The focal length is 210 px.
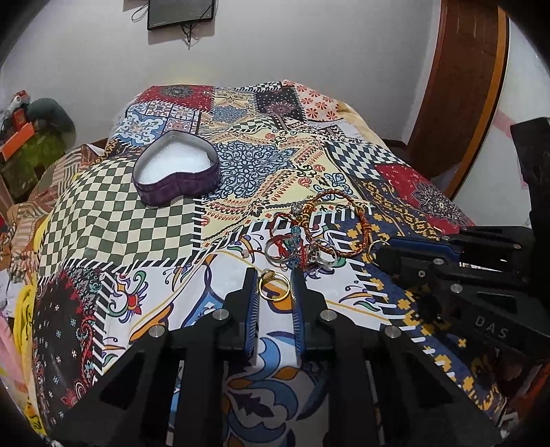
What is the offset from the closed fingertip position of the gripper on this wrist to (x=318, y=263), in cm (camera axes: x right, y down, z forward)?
(2.9, -0.7, 0.9)

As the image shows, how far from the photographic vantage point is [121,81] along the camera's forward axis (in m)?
0.845

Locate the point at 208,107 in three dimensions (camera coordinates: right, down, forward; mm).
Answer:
(-197, -336, 536)

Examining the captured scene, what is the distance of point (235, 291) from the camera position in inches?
3.85

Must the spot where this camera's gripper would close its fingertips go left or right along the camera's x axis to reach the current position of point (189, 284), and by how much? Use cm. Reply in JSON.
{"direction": "left", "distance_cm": 5.9}

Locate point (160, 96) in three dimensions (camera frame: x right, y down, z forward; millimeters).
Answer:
(-351, -382, 489)

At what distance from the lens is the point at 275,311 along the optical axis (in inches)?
4.28

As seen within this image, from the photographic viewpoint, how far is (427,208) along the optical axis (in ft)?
0.840

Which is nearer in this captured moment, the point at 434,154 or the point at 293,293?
the point at 293,293

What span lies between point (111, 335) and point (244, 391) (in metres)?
0.104

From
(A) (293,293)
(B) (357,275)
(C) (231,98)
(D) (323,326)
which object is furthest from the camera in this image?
(C) (231,98)

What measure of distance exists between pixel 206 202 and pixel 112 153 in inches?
10.46

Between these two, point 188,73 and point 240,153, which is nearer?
point 240,153

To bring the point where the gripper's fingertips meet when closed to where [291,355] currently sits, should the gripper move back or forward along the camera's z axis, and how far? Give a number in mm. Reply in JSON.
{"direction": "back", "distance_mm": 44}

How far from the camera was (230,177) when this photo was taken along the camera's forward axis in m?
0.245

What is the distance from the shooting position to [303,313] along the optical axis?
0.268 feet

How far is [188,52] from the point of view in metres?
0.893

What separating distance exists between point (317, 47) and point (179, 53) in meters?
0.905

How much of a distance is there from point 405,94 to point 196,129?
198.6cm

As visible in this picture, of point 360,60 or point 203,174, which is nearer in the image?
point 203,174

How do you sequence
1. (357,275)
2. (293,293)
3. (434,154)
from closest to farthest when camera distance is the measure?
(293,293)
(357,275)
(434,154)

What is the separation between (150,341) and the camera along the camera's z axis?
0.188ft

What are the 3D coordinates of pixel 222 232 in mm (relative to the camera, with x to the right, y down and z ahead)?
(-44, 9, 173)

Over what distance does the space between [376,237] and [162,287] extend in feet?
0.561

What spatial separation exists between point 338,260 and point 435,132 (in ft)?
6.596

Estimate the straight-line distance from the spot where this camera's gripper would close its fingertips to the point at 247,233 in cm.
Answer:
4.0

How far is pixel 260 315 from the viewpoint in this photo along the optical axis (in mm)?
106
